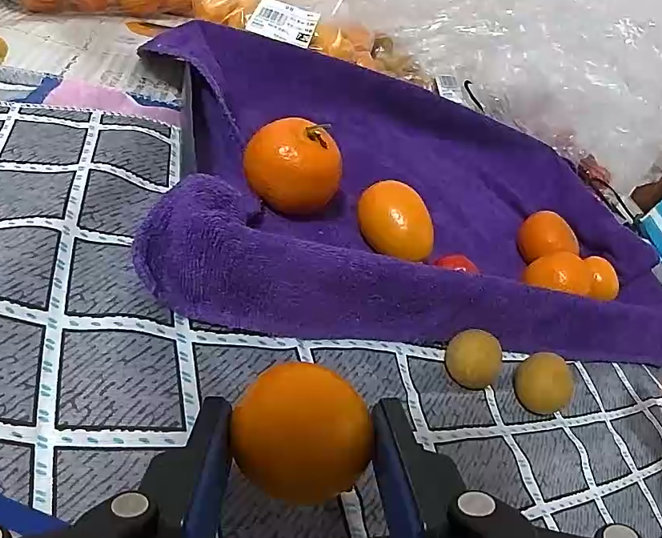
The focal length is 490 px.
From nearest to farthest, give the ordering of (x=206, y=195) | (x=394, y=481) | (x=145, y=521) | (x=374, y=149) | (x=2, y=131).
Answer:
(x=145, y=521) → (x=394, y=481) → (x=206, y=195) → (x=2, y=131) → (x=374, y=149)

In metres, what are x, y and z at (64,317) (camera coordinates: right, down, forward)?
(-0.082, 0.014, 0.134)

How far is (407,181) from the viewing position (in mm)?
296

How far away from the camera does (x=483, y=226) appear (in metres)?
0.297

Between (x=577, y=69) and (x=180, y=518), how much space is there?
0.467 m

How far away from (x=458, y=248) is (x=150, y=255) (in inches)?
6.76

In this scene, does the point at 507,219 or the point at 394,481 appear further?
the point at 507,219

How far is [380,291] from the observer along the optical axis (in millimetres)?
169

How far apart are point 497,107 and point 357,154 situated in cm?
20.9

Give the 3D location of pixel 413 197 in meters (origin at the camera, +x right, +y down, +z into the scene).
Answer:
(0.037, -0.032, 0.219)

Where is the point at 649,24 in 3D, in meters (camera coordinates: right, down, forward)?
(0.262, -0.200, 0.303)

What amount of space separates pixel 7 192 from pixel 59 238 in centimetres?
3.6

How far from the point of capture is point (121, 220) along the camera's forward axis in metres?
0.172

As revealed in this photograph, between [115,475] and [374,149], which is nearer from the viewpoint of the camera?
[115,475]

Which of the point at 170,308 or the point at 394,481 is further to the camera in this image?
the point at 170,308

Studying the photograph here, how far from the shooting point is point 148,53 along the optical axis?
0.287 metres

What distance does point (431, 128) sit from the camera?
0.365 meters

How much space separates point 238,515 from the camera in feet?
0.384

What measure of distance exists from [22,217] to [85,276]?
0.127 ft

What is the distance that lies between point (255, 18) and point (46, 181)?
26.9 cm

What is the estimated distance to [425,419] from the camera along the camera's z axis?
173mm

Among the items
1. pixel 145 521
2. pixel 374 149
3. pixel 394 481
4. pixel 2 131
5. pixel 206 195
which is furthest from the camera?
pixel 374 149

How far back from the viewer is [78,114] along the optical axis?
21.1cm
